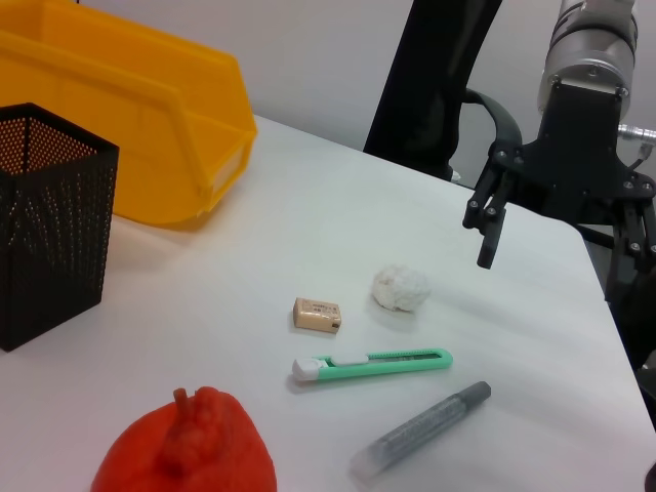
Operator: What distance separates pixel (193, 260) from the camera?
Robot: 47.5 cm from the camera.
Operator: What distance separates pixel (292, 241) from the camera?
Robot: 54.5 cm from the camera.
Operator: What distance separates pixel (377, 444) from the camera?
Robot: 35.6 cm from the camera.
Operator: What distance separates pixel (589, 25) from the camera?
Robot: 44.0 cm from the camera.
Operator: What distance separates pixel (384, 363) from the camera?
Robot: 41.6 cm from the camera.
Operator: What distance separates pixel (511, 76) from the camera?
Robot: 241.1 cm from the camera.
